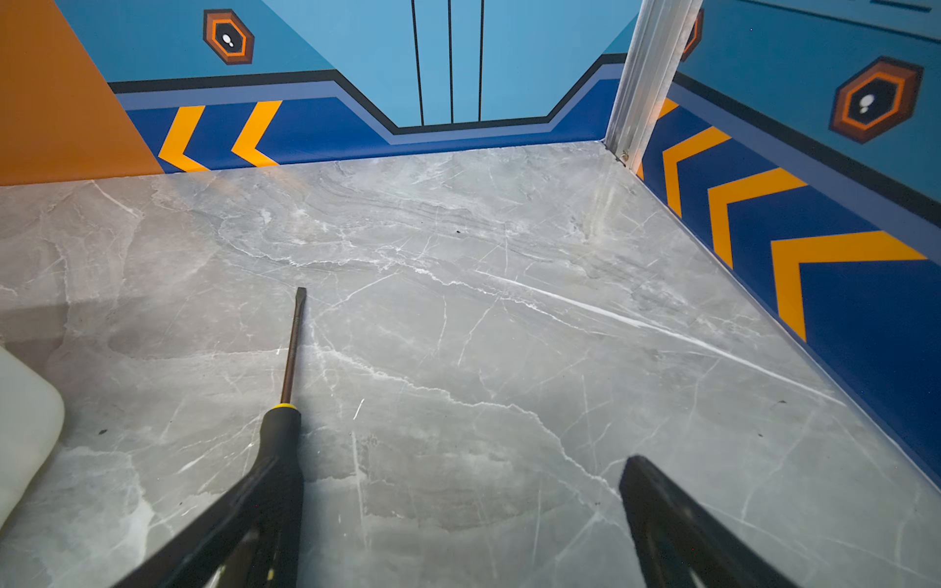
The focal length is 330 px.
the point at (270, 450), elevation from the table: 0.6 in
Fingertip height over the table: 3.1 in
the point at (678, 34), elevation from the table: 4.1 in
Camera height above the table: 7.2 in
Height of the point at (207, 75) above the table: 3.1 in
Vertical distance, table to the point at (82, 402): 0.0 in
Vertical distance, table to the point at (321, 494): 0.0 in
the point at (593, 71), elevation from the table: 2.5 in
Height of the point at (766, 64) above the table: 4.1 in
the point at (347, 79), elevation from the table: 2.7 in
